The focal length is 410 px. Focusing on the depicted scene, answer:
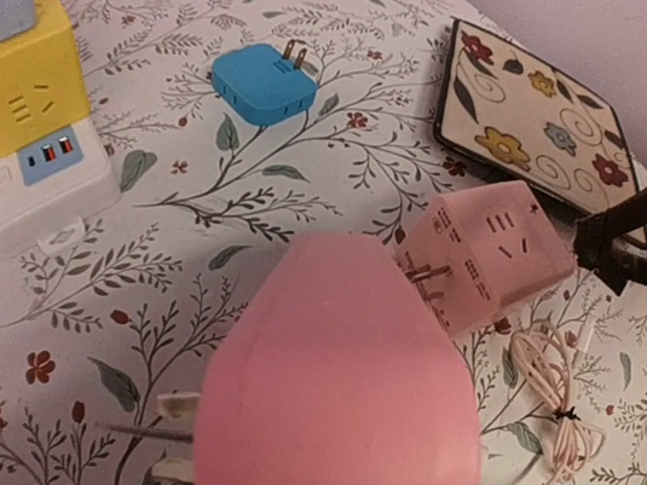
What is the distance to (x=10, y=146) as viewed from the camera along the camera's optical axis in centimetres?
16.8

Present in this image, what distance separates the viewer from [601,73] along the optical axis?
1.310 feet

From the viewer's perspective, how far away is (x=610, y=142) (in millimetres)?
338

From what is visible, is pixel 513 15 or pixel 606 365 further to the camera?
pixel 513 15

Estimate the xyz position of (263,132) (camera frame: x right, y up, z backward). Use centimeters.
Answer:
(-3.8, 6.9, -25.3)

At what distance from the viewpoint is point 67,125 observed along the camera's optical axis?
18.7 centimetres

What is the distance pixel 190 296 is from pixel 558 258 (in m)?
0.179

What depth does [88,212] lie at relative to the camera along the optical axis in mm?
192

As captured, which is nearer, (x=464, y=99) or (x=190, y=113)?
(x=190, y=113)

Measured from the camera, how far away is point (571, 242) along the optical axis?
0.265m

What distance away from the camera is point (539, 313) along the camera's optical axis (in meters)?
0.231

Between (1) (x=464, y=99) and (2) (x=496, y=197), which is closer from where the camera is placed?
(2) (x=496, y=197)

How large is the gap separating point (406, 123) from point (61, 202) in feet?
0.754

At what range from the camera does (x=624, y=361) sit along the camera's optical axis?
0.228 meters

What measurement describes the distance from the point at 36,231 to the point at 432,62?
333mm

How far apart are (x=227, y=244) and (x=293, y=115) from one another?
105 mm

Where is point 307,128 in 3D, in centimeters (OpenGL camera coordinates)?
(-1.0, 7.4, -26.2)

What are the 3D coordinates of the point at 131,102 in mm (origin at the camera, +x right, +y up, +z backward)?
(-128, 93, -243)

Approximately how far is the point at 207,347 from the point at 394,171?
0.519ft

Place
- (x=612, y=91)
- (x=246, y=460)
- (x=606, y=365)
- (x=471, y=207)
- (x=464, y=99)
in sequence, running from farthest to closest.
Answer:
(x=612, y=91) > (x=464, y=99) > (x=606, y=365) > (x=471, y=207) > (x=246, y=460)

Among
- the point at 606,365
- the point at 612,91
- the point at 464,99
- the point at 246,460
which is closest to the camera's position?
the point at 246,460

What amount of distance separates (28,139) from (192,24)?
0.599 feet

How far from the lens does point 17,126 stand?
0.163 metres
